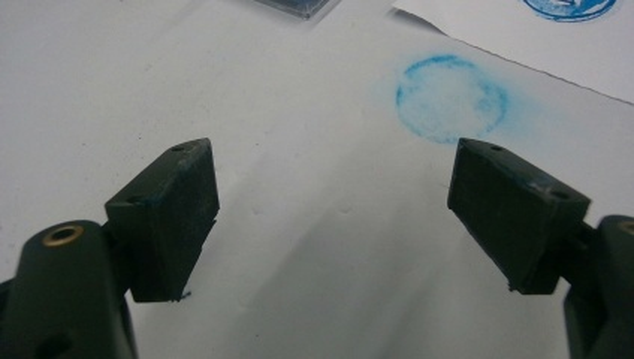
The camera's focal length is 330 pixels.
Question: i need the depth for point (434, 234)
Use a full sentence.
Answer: The distance between the lens and point (434, 234) is 4.6 in.

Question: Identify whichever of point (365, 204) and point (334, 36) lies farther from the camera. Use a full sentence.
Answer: Of the two, point (365, 204) and point (334, 36), the farther is point (334, 36).

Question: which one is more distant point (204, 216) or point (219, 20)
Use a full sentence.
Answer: From the camera's viewpoint, the farther of point (204, 216) and point (219, 20) is point (219, 20).

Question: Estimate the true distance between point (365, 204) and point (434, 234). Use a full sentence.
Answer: Point (365, 204) and point (434, 234) are 1.1 in apart.

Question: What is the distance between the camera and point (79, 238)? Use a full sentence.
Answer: The depth of point (79, 238) is 2.7 in.

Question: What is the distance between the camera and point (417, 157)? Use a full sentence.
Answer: Measured from the camera, point (417, 157) is 5.2 in away.

